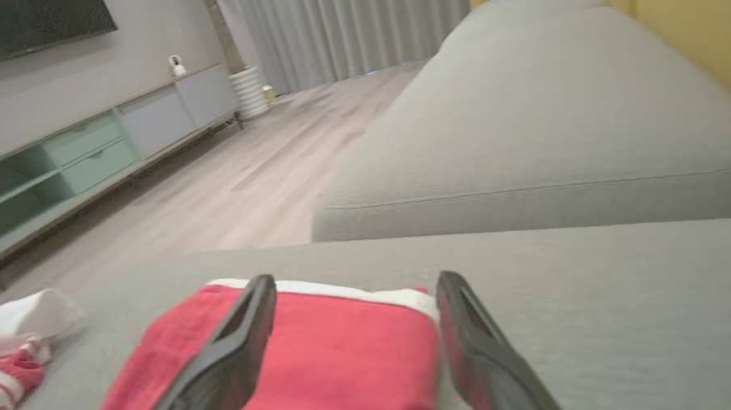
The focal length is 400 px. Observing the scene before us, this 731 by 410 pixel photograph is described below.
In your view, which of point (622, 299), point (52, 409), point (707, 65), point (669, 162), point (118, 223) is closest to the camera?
point (622, 299)

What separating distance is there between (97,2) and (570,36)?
2.69 meters

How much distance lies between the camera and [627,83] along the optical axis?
56.8cm

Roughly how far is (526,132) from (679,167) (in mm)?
166

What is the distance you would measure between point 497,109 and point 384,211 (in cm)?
23.1

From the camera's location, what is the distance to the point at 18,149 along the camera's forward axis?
1.78 m

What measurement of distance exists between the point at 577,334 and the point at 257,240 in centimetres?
122.4

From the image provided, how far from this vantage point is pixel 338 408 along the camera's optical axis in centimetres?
15.7

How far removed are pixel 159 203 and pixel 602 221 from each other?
210.9 centimetres

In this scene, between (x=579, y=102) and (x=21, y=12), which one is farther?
(x=21, y=12)

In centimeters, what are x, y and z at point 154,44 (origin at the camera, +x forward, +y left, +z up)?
(289.1, 148.4, 112.6)

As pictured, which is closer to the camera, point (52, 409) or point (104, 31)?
point (52, 409)

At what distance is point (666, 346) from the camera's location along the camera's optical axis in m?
0.18

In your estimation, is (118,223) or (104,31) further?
(104,31)

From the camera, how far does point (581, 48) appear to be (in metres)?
0.78

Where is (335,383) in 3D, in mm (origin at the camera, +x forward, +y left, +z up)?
(168, 13, -79)

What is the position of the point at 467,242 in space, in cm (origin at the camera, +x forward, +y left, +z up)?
(32.0, -8.0, -3.0)

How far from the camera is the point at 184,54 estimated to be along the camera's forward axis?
3.13 metres

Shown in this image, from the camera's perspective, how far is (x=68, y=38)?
2.25 meters

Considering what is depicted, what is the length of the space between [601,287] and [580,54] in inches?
25.40

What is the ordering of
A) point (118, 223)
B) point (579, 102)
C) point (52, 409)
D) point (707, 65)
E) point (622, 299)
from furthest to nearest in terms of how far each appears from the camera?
point (118, 223), point (707, 65), point (579, 102), point (52, 409), point (622, 299)

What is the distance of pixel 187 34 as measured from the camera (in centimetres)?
317.0

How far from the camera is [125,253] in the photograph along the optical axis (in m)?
1.57
